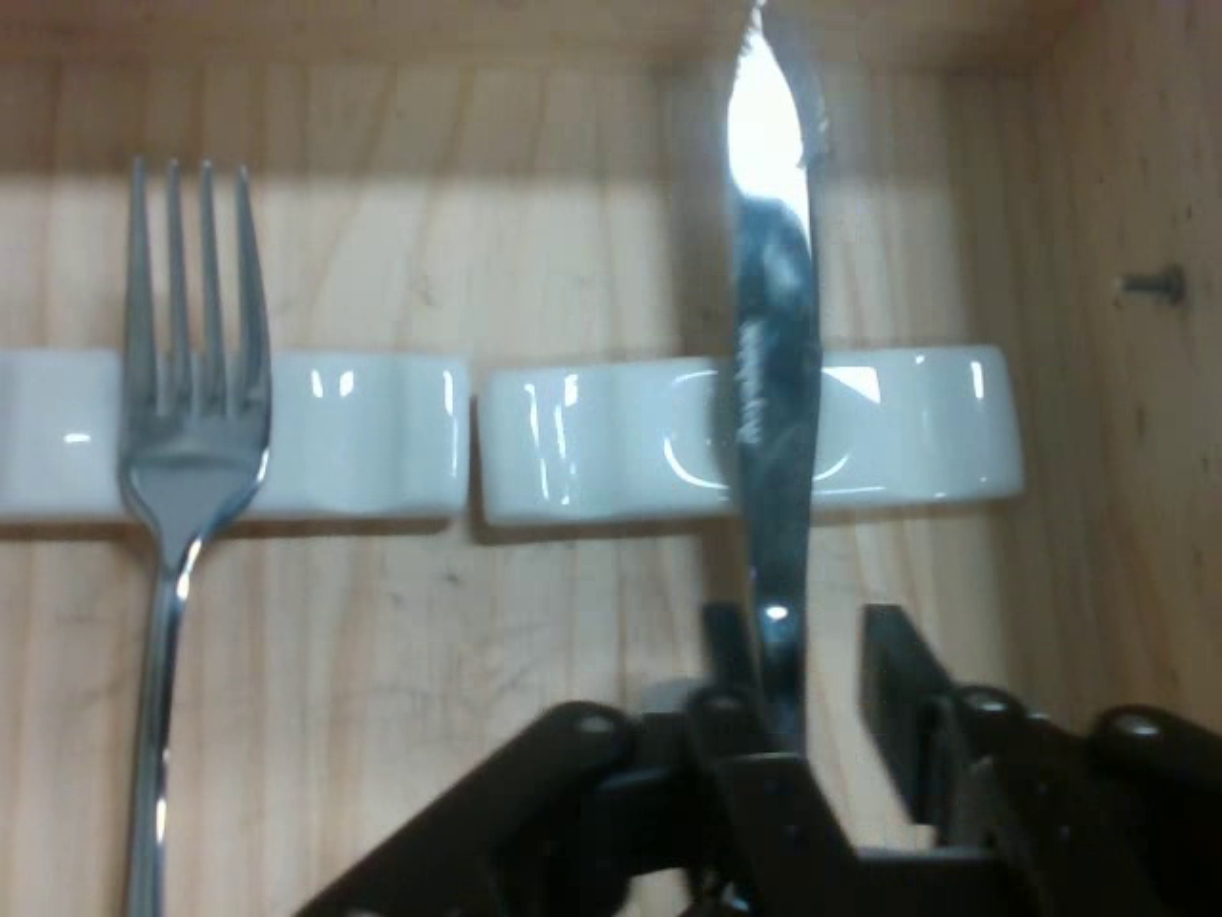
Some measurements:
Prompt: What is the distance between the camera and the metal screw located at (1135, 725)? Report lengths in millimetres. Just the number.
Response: 135

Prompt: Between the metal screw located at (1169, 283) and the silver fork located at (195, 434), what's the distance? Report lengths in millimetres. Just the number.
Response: 188

